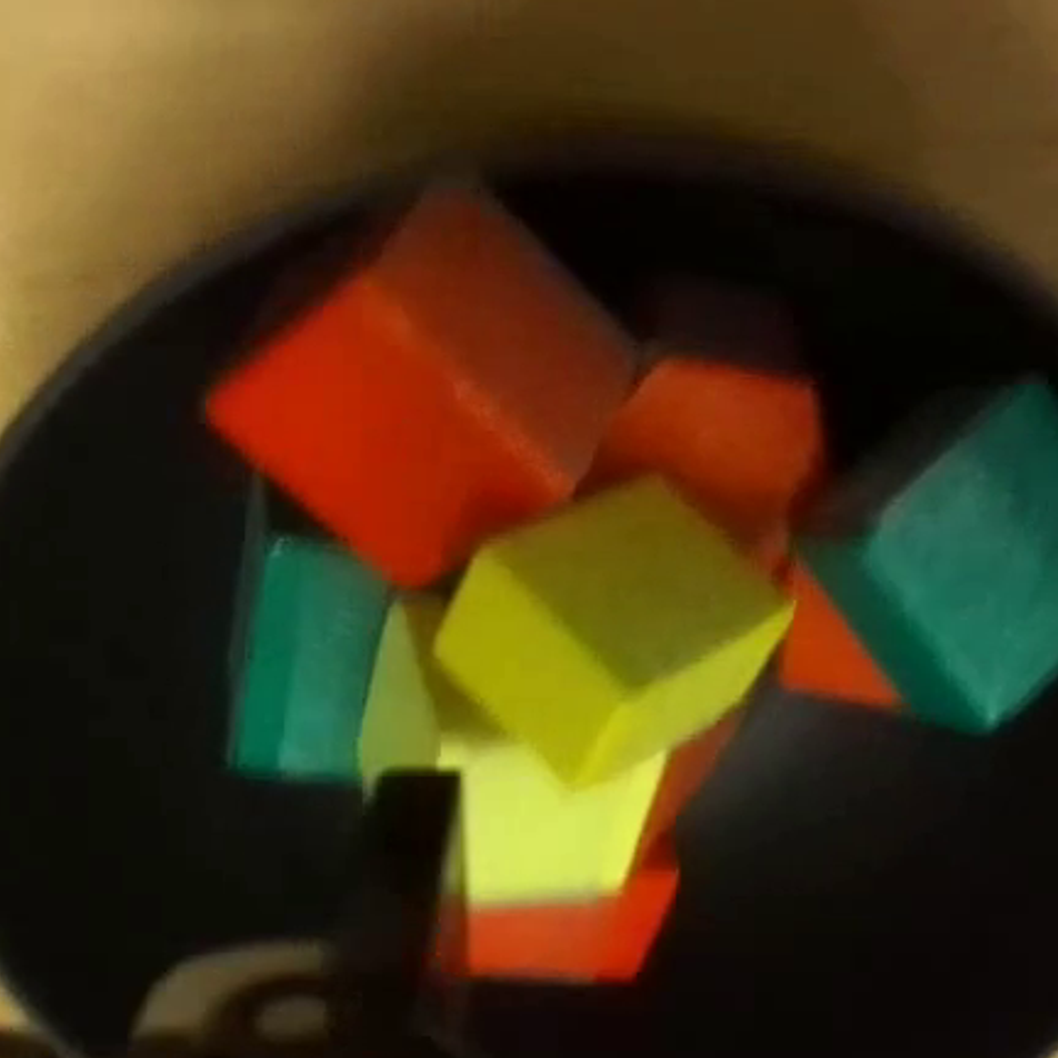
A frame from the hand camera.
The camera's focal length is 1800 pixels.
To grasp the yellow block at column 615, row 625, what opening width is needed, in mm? Close to 40mm.
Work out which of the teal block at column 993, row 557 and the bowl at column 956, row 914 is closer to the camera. It looks like the teal block is nearer.
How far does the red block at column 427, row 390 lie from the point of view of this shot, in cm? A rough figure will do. It's about 22cm away.
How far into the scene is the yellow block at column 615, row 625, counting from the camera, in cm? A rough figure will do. The yellow block at column 615, row 625 sits about 22cm away.
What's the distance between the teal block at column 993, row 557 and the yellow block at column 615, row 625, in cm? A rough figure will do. Close to 5cm.
